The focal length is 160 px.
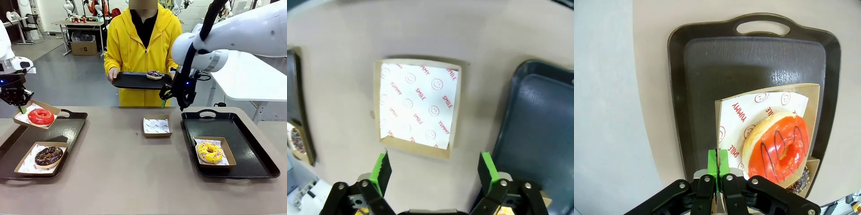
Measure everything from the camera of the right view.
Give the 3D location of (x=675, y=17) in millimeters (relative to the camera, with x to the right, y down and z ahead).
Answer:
(-67, -147, 224)

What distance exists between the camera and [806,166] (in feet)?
0.928

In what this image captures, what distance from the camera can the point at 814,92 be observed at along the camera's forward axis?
6.52 inches

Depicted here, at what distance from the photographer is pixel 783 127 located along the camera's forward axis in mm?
154

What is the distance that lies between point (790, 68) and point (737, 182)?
0.724ft

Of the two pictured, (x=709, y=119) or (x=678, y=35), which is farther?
(x=709, y=119)

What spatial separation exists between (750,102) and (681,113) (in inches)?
5.78

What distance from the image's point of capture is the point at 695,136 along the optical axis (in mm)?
287

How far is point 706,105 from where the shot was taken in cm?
26.9

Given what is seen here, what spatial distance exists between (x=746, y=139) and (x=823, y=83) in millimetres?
211

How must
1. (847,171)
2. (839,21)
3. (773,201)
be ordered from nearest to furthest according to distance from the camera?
1. (773,201)
2. (839,21)
3. (847,171)

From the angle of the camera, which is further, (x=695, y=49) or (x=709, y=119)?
(x=709, y=119)

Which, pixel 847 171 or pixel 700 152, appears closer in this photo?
pixel 700 152

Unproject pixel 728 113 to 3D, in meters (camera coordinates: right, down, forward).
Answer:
(0.010, 0.003, 0.137)

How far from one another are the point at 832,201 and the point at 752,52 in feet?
1.764

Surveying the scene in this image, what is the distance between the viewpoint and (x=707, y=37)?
0.231m

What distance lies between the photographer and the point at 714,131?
0.934 feet

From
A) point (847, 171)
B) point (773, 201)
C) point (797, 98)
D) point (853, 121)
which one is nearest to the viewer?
point (773, 201)

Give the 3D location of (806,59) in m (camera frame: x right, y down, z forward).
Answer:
(0.153, -0.086, 0.241)

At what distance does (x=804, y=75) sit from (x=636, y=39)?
29.6 centimetres

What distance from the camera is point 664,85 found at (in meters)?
0.260

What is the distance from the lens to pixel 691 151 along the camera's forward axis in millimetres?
295

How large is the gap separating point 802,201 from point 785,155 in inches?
4.22
